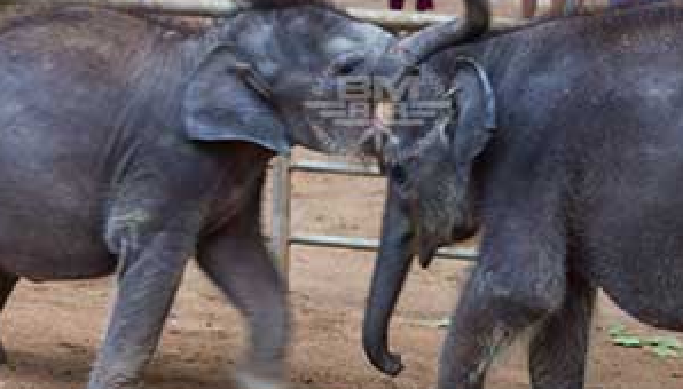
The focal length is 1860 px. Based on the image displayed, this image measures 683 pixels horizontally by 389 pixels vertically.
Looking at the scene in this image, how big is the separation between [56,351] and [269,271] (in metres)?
0.99

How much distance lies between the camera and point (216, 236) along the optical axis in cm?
572

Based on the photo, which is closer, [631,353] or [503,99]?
[503,99]

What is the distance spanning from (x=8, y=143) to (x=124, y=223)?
0.47m

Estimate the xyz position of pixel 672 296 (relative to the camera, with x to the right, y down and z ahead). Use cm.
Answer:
(87, 27, 487)

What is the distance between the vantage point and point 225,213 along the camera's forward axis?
18.4ft

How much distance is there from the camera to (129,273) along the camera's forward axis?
18.0 ft

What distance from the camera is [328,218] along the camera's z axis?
9143mm

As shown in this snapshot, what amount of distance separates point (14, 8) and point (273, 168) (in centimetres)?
124

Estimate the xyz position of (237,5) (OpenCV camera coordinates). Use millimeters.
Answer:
(-319, -579, 5697)

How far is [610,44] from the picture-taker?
200 inches

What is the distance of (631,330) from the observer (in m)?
7.10

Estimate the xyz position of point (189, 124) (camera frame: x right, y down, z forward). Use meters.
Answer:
(-0.44, -0.20, 5.38)

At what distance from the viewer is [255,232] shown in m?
5.75

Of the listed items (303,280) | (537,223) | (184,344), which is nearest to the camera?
(537,223)

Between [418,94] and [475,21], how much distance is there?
0.26m

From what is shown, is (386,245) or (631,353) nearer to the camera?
(386,245)

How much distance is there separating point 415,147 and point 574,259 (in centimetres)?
53

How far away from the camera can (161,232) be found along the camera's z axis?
5452mm

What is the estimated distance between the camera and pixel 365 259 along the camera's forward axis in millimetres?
8397

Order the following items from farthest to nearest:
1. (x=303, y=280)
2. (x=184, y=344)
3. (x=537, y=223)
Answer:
(x=303, y=280) → (x=184, y=344) → (x=537, y=223)

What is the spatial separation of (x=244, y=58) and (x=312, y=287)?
7.72 ft

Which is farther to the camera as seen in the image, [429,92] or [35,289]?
[35,289]
